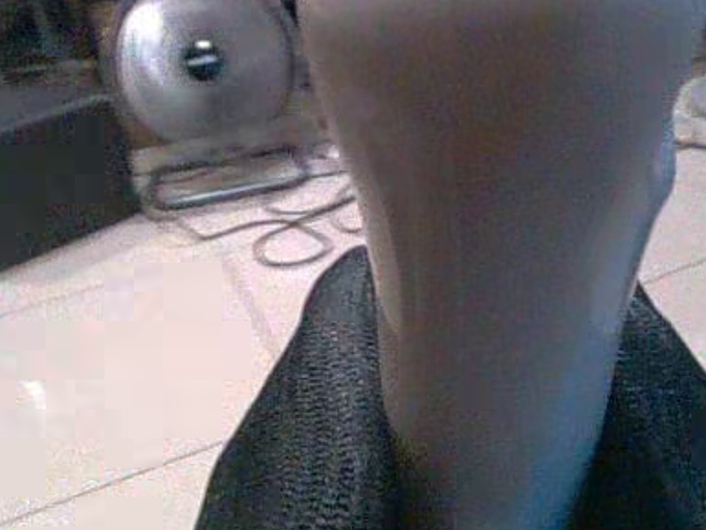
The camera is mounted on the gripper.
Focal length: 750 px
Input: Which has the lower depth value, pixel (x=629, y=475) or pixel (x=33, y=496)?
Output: pixel (x=629, y=475)
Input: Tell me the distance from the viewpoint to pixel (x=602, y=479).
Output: 2.5 inches
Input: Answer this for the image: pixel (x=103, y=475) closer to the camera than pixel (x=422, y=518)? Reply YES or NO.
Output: NO
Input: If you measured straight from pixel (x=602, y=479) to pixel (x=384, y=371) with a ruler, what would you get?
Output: 0.8 inches
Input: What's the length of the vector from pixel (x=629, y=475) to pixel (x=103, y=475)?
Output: 42.9 inches
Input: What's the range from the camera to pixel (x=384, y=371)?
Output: 2.5 inches
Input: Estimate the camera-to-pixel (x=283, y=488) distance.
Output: 2.2 inches
